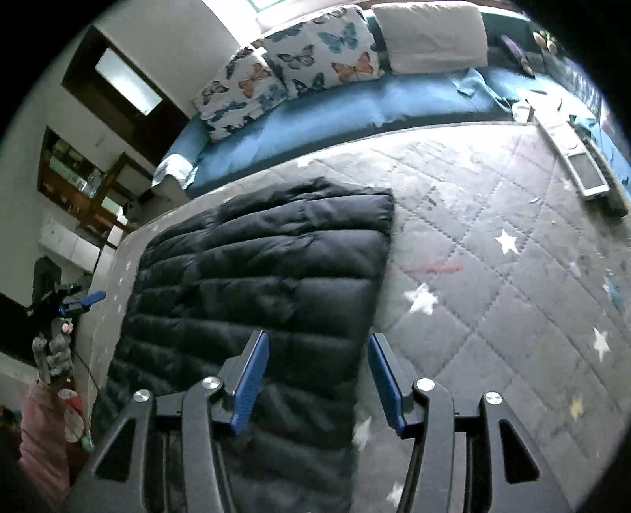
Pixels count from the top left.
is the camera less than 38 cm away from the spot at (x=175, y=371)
yes
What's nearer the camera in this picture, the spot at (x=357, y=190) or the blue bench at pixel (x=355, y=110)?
the spot at (x=357, y=190)
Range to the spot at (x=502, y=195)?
15.7 cm
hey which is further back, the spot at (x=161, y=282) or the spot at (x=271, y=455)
the spot at (x=161, y=282)
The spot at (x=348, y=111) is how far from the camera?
82.5 cm
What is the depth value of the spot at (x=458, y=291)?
14.9 cm
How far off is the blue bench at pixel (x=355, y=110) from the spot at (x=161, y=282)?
93.9 cm
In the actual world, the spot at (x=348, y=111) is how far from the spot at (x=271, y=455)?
106.5 cm
